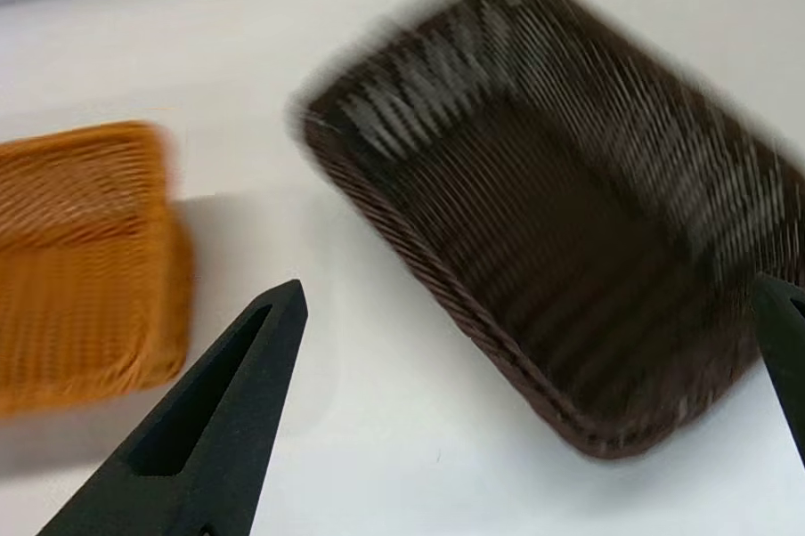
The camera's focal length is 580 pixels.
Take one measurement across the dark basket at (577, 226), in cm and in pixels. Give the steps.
Real span ≈ 20.0 cm
Edges: (444, 310), (695, 83)
Apparent span = √((695 − 444)² + (310 − 83)²) = 338 px
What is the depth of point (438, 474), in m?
0.371
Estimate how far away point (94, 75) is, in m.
0.518
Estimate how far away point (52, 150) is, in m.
0.393
